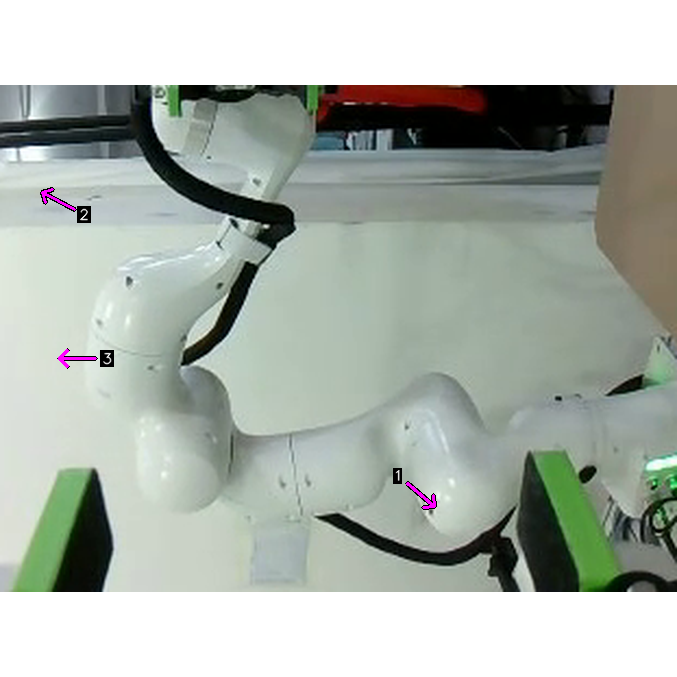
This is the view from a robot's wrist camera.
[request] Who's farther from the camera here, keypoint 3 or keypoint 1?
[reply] keypoint 3
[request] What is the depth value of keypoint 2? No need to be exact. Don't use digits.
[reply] one hundred ninety-nine centimetres
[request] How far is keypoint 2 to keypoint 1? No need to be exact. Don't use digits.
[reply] one hundred fifty-three centimetres
